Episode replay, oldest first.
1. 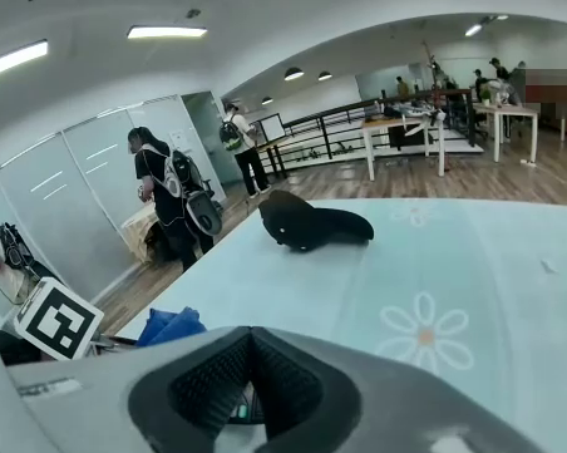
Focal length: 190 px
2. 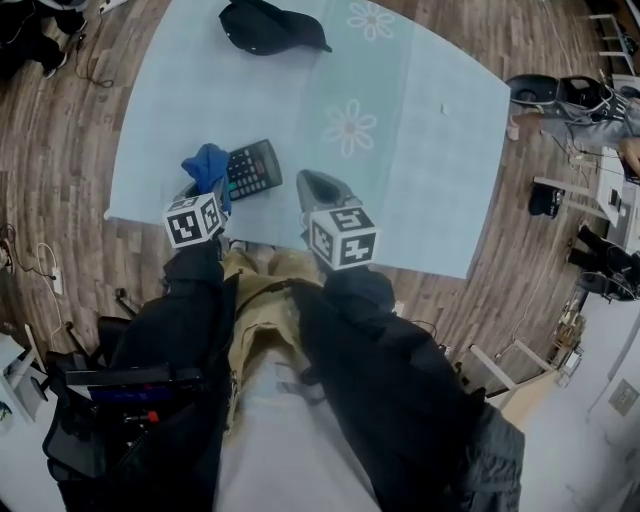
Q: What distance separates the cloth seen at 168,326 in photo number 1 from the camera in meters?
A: 0.21 meters.
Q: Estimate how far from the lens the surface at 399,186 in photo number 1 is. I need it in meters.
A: 2.10 meters.
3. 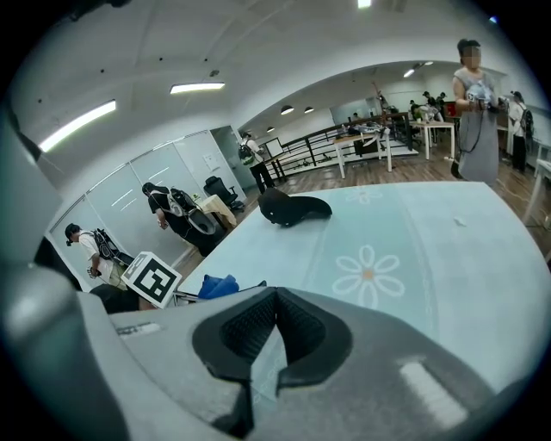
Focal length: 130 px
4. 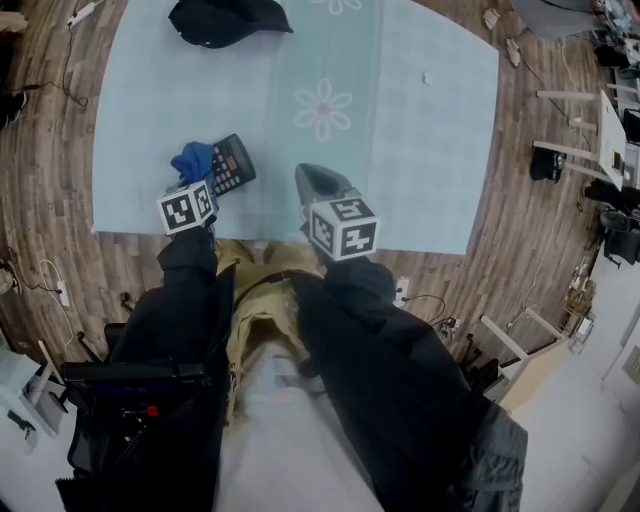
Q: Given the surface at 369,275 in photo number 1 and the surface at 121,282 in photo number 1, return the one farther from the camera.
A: The surface at 121,282 in photo number 1.
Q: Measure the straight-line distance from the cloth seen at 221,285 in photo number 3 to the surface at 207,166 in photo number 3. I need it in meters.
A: 3.54 meters.
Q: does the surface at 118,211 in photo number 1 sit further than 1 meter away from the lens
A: Yes.
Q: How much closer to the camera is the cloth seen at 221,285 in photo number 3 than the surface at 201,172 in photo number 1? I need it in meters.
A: 3.08 meters.
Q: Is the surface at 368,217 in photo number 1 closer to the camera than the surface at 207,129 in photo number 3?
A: Yes.
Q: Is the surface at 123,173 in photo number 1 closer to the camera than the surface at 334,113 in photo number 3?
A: Yes.
